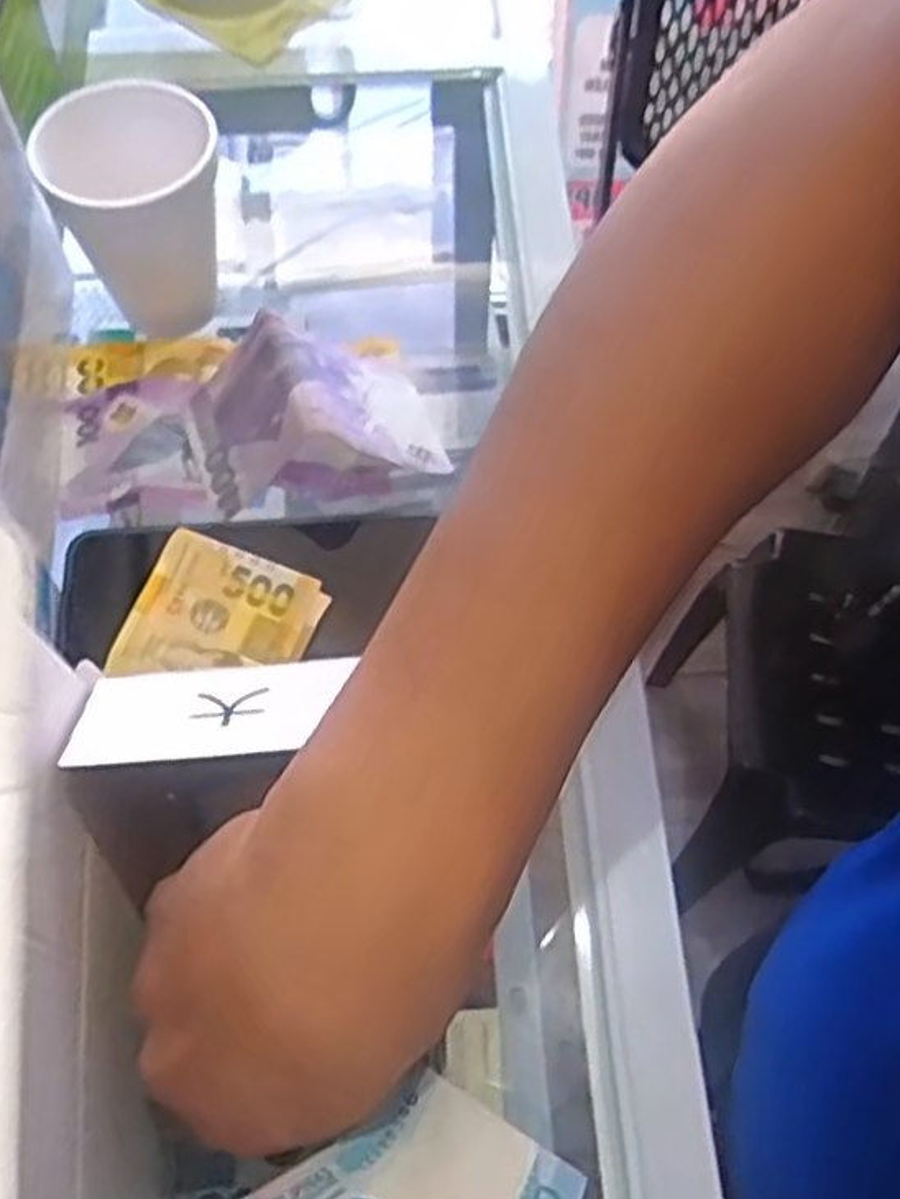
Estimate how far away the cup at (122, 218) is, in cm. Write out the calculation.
Edges: (146, 79), (146, 338)
True size ≈ 11.9 cm
Size in pixels = 338 - 79 = 259 px
Focal length ≈ 1050 px
Distance from the camera = focal length * true size / size in pixels = 1050 * 11.9 / 259 = 48.2 cm
